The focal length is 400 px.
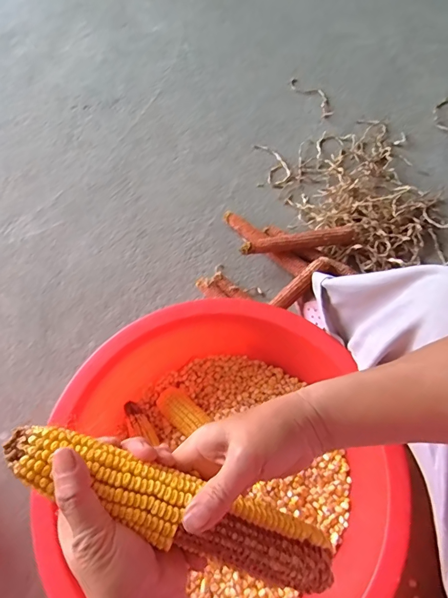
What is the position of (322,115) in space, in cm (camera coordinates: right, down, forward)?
(24.8, -46.3, 101.1)

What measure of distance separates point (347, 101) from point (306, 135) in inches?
5.62

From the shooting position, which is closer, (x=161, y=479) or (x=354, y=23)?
(x=161, y=479)

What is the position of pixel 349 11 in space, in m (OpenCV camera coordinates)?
(0.339, -0.778, 1.082)

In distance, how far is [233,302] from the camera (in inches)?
26.68

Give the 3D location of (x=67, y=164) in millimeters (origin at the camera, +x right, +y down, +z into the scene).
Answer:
(-394, -337, 1005)

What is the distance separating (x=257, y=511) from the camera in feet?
0.914

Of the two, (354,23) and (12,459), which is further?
(354,23)

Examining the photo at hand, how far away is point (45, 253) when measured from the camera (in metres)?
0.912

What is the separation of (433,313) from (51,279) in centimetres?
78.7

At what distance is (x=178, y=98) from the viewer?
110.1 centimetres

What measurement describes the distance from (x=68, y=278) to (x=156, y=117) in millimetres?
486

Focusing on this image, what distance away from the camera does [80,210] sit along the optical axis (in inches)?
37.84

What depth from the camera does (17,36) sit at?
1.205 metres

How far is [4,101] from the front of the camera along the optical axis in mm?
1101

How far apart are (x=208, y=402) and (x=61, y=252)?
1.608 ft

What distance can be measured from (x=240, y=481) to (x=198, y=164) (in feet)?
2.806

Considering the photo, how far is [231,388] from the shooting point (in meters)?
0.742

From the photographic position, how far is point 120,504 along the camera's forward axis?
254 mm

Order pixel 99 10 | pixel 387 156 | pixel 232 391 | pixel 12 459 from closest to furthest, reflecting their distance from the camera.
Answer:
pixel 12 459 → pixel 232 391 → pixel 387 156 → pixel 99 10

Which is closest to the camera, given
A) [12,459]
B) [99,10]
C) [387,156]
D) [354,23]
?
[12,459]

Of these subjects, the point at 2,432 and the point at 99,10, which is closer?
the point at 2,432

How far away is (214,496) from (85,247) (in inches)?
30.29
